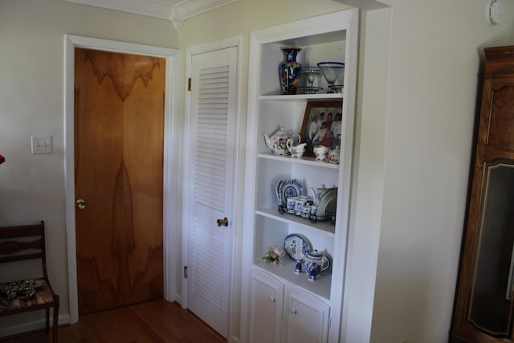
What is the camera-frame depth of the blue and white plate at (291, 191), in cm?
252.1
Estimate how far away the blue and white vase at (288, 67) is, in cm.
236.3
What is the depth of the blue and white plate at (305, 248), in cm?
254.1
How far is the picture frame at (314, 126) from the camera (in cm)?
239.1
